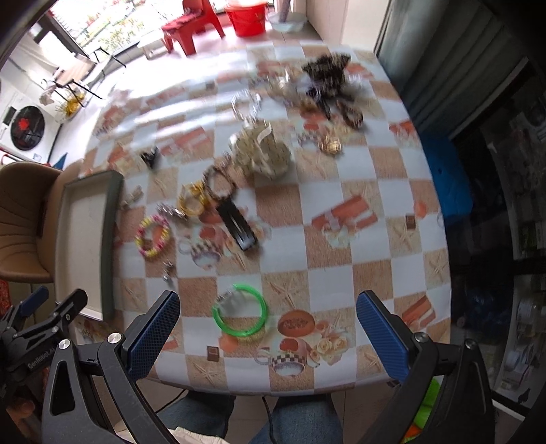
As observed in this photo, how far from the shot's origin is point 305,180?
0.31m

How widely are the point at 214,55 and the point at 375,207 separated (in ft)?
1.64

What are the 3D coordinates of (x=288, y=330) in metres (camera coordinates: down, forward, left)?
(0.137, 0.276, -0.029)

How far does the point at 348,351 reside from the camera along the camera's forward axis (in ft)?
0.85

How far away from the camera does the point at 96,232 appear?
1.065 ft

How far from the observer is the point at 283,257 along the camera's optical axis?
0.29m

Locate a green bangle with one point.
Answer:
[240, 313]

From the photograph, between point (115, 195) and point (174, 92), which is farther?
point (174, 92)

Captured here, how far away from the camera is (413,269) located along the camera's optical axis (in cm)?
27.2

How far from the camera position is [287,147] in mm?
320

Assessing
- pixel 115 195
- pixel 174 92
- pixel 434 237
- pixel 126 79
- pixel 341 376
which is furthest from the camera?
pixel 126 79

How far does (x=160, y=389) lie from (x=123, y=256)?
3.295 ft

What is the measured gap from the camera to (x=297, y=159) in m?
0.32

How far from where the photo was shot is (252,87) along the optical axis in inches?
13.61

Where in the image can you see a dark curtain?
(440, 61)

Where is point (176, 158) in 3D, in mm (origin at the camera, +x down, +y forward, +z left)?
(-134, 335, 163)

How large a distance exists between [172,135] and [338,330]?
443 mm

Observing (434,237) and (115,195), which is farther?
(115,195)

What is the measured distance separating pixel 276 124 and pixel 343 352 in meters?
0.38
